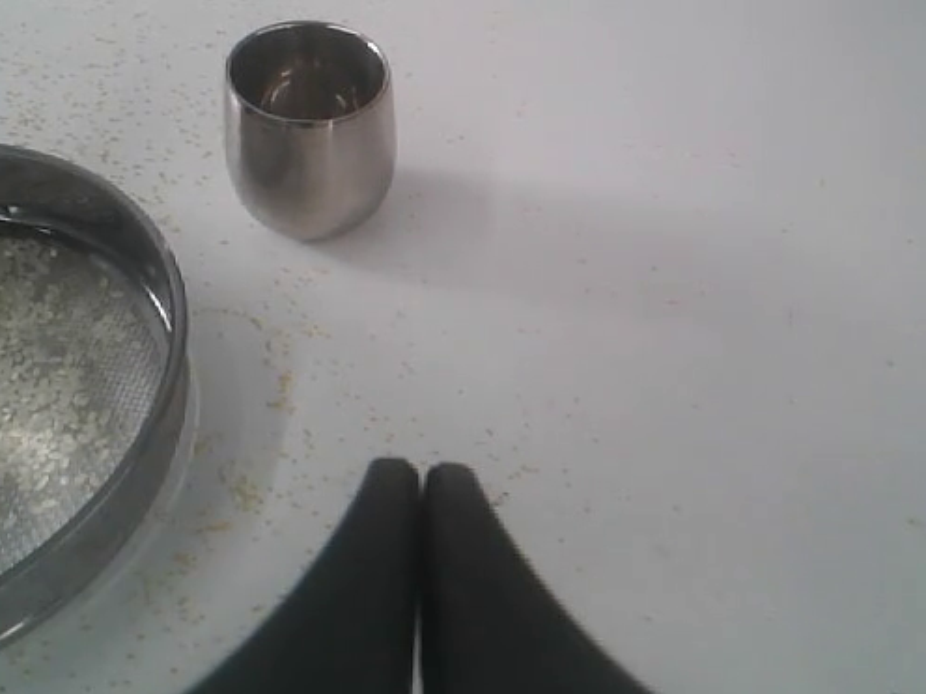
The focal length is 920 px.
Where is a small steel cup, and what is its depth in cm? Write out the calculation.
Location: (338, 133)
Opposite edges: (310, 21), (310, 239)
Size in pixels = 239 - 21 = 218 px
Real size ~ 9.3 cm
Depth = focal length * real size / size in pixels = 920 * 9.3 / 218 = 39.2 cm
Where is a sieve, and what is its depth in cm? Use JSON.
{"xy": [6, 342], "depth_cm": 36.9}
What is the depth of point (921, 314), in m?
0.41
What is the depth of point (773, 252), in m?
0.42
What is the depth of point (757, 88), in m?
0.50
